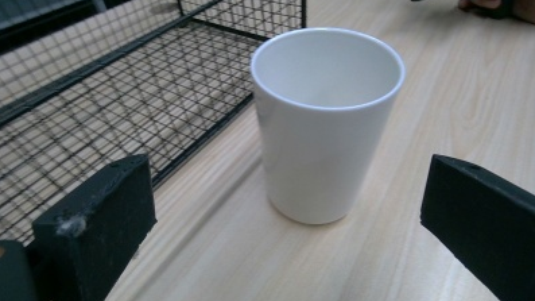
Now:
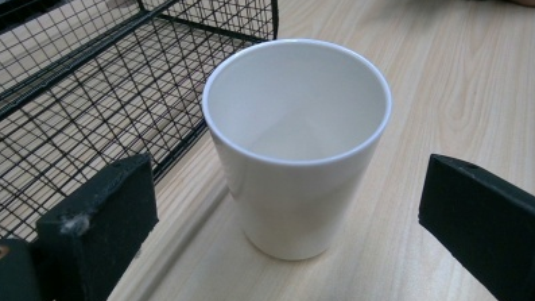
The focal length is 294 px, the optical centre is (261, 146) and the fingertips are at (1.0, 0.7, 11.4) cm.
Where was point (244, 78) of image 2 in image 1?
[278, 58]
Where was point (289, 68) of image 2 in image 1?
[317, 53]
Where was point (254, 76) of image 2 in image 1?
[286, 57]
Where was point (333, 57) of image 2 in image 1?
[357, 43]
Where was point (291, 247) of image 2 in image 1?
[311, 211]
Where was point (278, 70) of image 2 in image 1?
[308, 55]
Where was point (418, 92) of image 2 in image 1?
[432, 95]
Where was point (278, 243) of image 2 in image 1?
[300, 203]
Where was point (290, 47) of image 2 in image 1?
[320, 35]
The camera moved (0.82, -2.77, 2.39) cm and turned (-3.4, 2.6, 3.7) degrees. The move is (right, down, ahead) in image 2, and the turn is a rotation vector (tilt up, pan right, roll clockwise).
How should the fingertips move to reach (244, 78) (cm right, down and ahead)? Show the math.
Match in image 1: (278, 58)
Lens distortion: small
Corrected for the turn = (278, 58) rotated by (3.4, -2.6, -3.7) degrees = (258, 38)
Parallax in y = 38 − 78 = -40 px
Pixels from centre = 38 − 146 = -108 px
Depth = (focal length × move down − pixels from centre × move ahead) ÷ parallax = (294 × (-2.77) − (-108) × 2.39) ÷ (-40) = (-814.38 − (-258.12)) ÷ (-40) = -556.26 ÷ (-40) = 13.9 cm
Right of the camera = (x − centre x) × depth ÷ focal length = (244 − 261) × 13.9 ÷ 294 = -0.8 cm
Down from the camera = (y − centre y) × depth ÷ focal length = (78 − 146) × 13.9 ÷ 294 = -3.2 cm
Offset = (right, down, depth) − fingertips = (-0.8, -3.2, 13.9) − (1.0, 0.7, 11.4) = (-1.8, -3.9, 2.5) cm
Between the fingers? no
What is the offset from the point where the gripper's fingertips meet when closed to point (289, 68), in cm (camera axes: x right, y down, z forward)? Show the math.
Match in image 1: (317, 53)
Lens distortion: small
Corrected for the turn = (317, 53) rotated by (3.4, -2.6, -3.7) degrees = (298, 31)
Parallax in y = 31 − 68 = -37 px
Pixels from centre = 31 − 146 = -115 px
Depth = (focal length × move down − pixels from centre × move ahead) ÷ parallax = (294 × (-2.77) − (-115) × 2.39) ÷ (-37) = (-814.38 − (-274.85)) ÷ (-37) = -539.53 ÷ (-37) = 14.6 cm
Right of the camera = (x − centre x) × depth ÷ focal length = (289 − 261) × 14.6 ÷ 294 = 1.4 cm
Down from the camera = (y − centre y) × depth ÷ focal length = (68 − 146) × 14.6 ÷ 294 = -3.9 cm
Offset = (right, down, depth) − fingertips = (1.4, -3.9, 14.6) − (1.0, 0.7, 11.4) = (0.4, -4.6, 3.2) cm
Between the fingers? no
